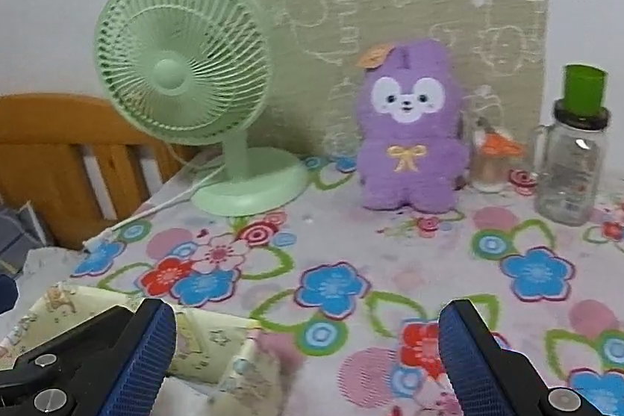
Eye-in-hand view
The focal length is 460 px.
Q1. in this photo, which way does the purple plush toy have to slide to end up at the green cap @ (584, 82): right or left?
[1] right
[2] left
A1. [1]

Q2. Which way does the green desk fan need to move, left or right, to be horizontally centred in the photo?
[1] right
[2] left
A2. [1]

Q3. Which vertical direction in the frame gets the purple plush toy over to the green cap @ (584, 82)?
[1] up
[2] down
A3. [1]

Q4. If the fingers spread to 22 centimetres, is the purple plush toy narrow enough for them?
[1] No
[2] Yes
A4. [2]

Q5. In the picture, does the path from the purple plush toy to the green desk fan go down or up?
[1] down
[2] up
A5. [2]

